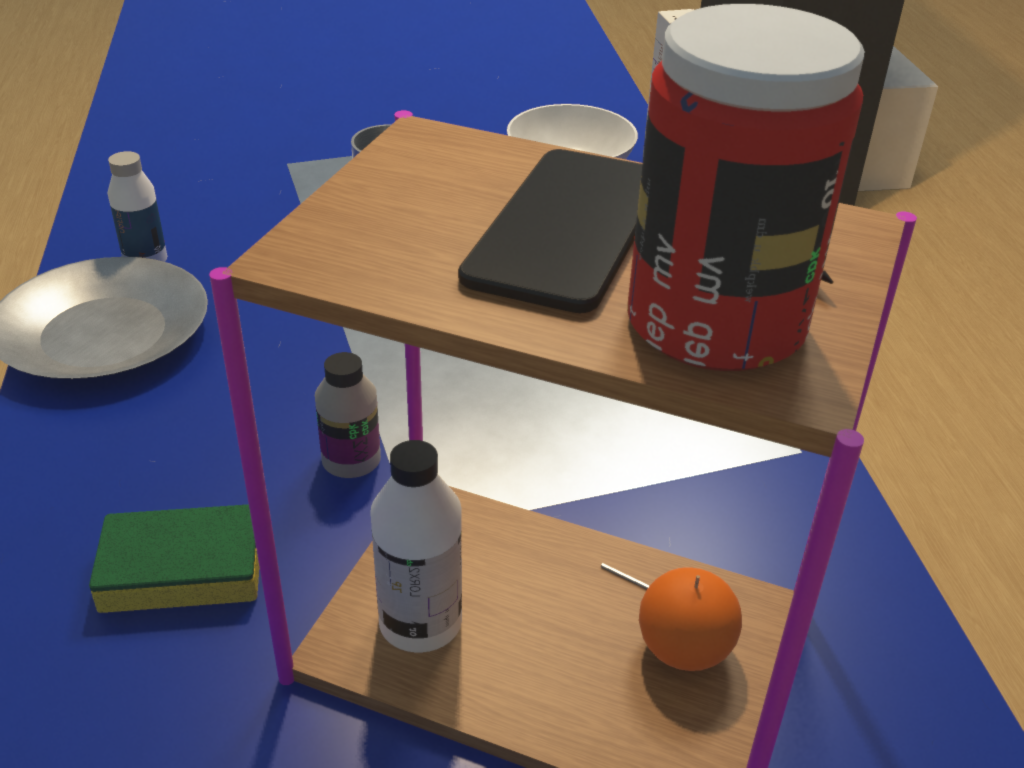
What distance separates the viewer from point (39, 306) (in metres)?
1.09

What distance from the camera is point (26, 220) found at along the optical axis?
9.117ft

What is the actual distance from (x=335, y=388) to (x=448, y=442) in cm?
12.7

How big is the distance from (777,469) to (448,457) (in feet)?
0.92

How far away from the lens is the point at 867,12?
253.6cm

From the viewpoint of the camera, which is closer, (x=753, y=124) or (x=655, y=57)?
(x=753, y=124)

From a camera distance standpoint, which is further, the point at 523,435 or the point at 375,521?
the point at 523,435

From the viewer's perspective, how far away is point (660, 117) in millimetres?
454

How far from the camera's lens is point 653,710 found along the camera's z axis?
736 millimetres

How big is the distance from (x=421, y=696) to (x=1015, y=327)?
2.17m

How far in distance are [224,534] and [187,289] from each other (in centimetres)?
35.9

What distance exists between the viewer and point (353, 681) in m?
0.75

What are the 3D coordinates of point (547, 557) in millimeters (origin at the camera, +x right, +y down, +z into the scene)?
(27, 131, 841)

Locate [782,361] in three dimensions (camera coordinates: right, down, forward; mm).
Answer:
(125, -10, 514)

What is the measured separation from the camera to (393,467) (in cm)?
68.9

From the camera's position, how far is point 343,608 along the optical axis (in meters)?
0.80

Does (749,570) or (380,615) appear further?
(749,570)
